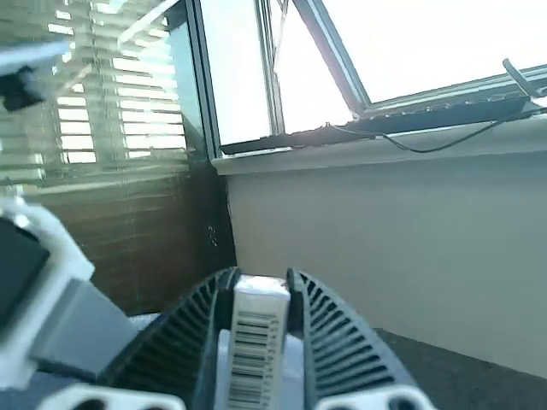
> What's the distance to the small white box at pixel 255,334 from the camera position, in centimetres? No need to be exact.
I'd estimate 12 centimetres.
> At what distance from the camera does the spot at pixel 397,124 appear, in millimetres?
I'd estimate 438 millimetres.
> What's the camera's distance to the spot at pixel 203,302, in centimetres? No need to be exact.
11 centimetres from the camera.
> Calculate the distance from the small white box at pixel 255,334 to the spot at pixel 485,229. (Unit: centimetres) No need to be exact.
approx 39 centimetres
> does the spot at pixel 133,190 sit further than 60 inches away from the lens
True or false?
false
